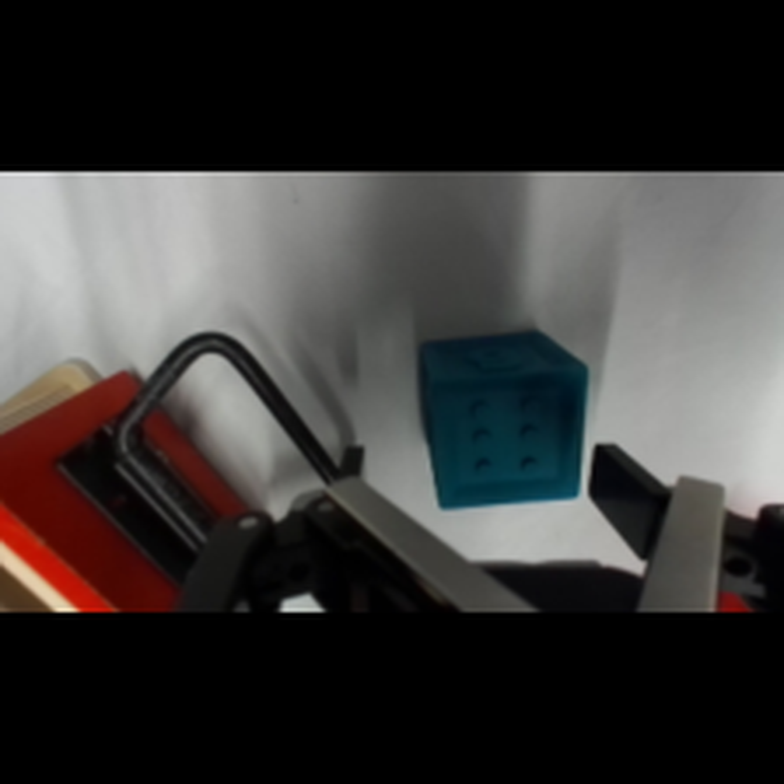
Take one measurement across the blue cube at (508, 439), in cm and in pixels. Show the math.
Real size ≈ 6.8 cm
Endpoints: (500, 338), (513, 502)
Size in the image = sqrt((513 - 500)^2 + (502 - 338)^2) = 165 px
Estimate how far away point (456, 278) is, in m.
0.185
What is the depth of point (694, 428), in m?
0.210
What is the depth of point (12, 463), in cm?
12.4
